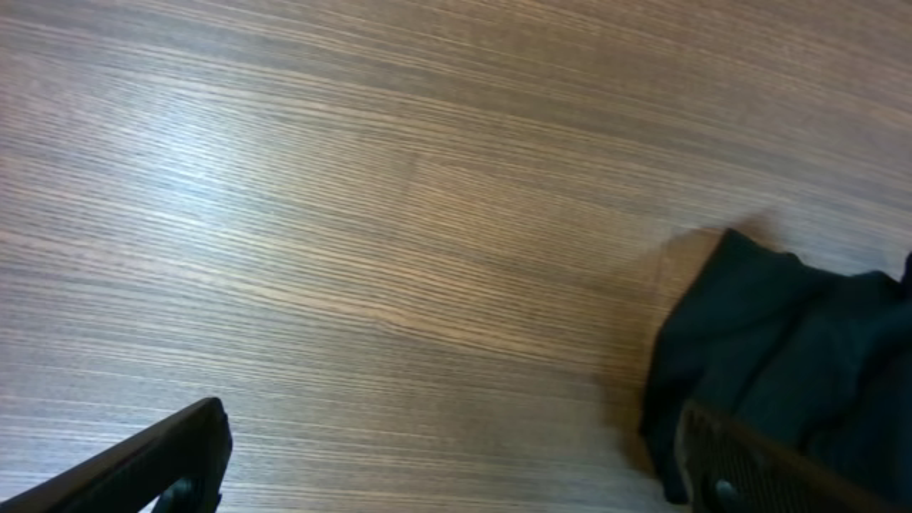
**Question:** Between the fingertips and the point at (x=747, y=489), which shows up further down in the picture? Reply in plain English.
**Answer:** The point at (x=747, y=489) is further down in the picture.

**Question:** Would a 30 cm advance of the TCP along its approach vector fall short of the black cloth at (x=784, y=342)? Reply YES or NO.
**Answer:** NO

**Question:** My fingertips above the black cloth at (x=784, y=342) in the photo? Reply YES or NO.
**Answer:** NO.

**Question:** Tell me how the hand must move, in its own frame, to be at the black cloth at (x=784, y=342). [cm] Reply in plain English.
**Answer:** In the end effector's own frame, reaching the black cloth at (x=784, y=342) takes a move of 20.1 cm to the right, 9.8 cm down and 15.9 cm forward.

